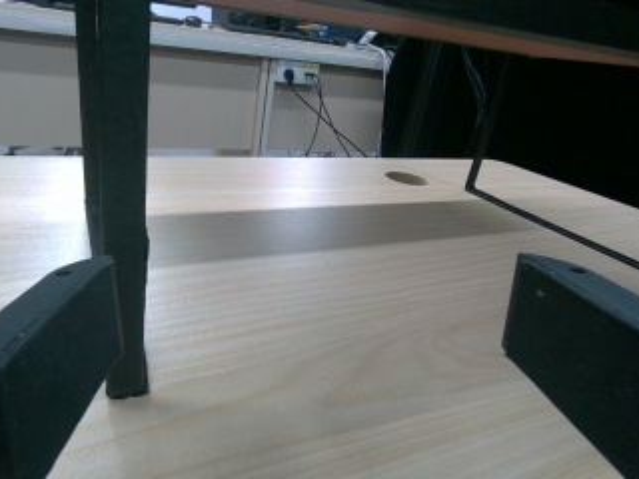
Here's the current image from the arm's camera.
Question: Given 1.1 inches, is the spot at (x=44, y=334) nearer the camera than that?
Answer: No

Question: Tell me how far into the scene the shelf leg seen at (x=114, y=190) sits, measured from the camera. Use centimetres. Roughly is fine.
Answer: Approx. 13 centimetres

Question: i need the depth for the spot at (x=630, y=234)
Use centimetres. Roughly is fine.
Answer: Approx. 52 centimetres

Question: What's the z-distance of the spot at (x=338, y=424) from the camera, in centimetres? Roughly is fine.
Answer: Approx. 18 centimetres

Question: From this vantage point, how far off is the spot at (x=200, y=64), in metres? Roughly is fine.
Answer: Approx. 1.41 metres

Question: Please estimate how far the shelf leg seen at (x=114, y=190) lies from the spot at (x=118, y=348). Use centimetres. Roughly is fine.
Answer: Approx. 6 centimetres

